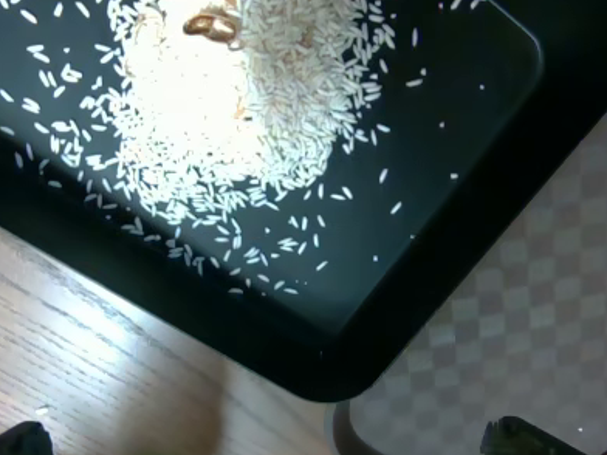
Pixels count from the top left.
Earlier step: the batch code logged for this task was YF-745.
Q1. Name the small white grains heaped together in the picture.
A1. Grains of rice

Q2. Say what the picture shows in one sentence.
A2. The picture shows a pile of white rice in a black tray on a wood-grain surface, seen from above.

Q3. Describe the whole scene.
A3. A black tray holds a heap of white rice, with loose grains scattered around it and a shiny brownish object near the top of the heap. The tray rests on a light wood-grain surface, with a grey checkered area to the right. Dark parts, likely of the gripper, show at the bottom corners.

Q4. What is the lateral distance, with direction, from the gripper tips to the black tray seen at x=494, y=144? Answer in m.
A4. 0.100 m right.

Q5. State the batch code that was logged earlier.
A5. The batch code logged earlier was YF-745.

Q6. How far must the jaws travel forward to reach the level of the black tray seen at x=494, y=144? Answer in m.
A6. 0.149 m.

